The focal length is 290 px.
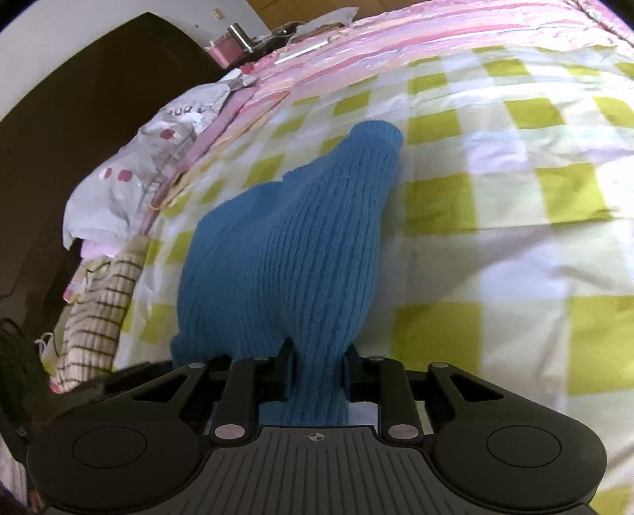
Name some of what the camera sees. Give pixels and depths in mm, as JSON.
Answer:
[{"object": "knit", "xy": [293, 254], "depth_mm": 152}]

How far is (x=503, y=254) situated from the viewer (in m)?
0.162

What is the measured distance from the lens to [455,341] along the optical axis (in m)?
0.154

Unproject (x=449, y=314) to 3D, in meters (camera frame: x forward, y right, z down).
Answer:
(0.163, 0.079, 0.024)

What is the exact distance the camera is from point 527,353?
12.9 cm

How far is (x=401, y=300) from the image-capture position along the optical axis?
0.603 ft

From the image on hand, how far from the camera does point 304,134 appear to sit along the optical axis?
0.386 metres

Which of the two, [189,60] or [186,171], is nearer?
[186,171]

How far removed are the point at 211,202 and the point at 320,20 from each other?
1.324 m

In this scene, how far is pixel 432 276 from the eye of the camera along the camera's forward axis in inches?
7.14

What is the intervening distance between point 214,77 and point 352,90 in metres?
1.145

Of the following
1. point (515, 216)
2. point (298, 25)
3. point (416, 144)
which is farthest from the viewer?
point (298, 25)

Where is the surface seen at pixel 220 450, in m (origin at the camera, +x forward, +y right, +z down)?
(0.050, -0.019, 0.035)

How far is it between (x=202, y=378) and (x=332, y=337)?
0.218 ft

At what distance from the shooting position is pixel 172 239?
0.421m

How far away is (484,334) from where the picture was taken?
0.483 feet

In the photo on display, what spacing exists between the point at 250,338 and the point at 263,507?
125 mm

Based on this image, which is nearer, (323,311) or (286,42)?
(323,311)
